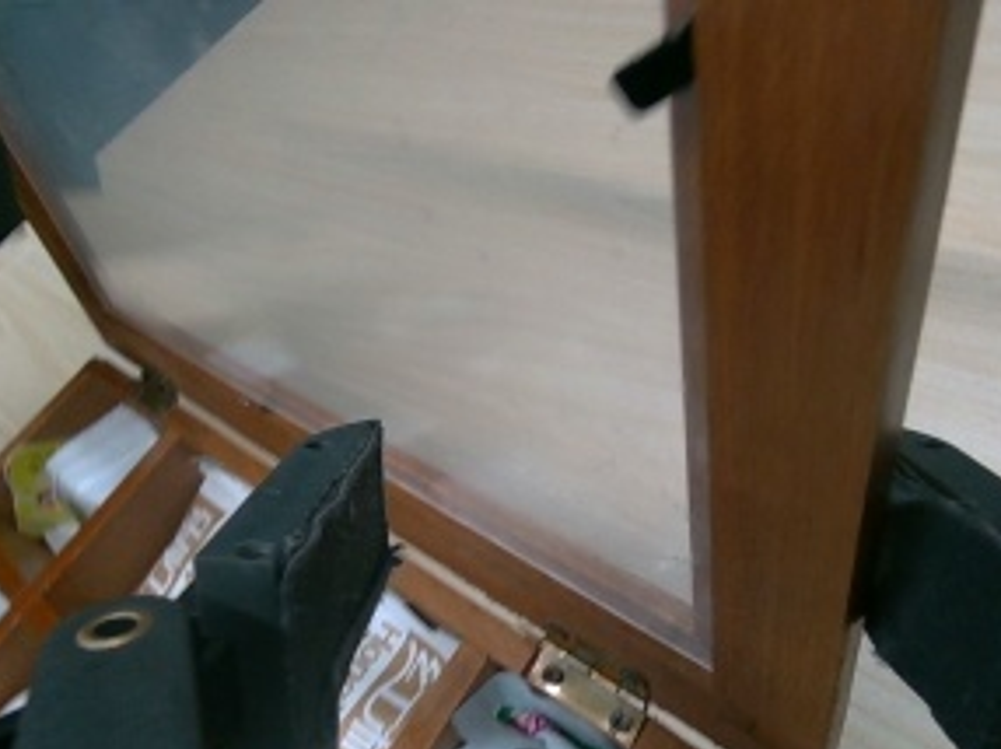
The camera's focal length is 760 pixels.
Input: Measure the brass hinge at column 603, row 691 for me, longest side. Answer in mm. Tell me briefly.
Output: At full length, the brass hinge at column 603, row 691 measures close to 24 millimeters.
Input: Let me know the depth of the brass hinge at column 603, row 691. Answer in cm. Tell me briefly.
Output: The depth of the brass hinge at column 603, row 691 is 14.0 centimeters.
